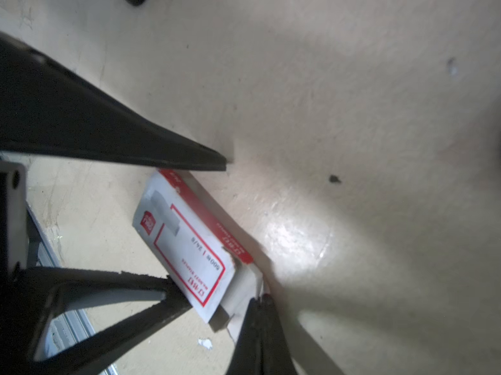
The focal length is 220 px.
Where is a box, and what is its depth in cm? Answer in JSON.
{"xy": [205, 259], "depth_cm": 10.3}
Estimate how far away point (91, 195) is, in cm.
18.4
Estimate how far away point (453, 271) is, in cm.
6.6
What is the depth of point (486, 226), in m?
0.06
